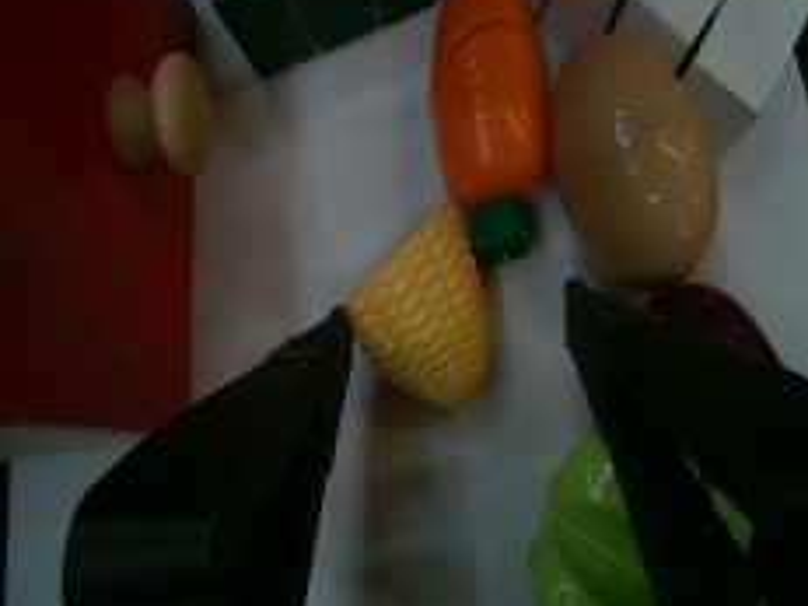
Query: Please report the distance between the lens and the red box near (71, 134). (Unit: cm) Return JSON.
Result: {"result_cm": 11.3}
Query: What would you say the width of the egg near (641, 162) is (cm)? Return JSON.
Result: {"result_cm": 3.7}
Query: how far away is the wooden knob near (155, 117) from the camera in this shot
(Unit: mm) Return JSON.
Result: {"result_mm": 125}
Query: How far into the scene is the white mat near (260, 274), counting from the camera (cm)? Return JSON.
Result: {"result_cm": 17.3}
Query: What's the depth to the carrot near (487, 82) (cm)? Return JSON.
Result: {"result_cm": 14.6}
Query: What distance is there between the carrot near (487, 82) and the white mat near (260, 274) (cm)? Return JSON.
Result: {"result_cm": 8.5}
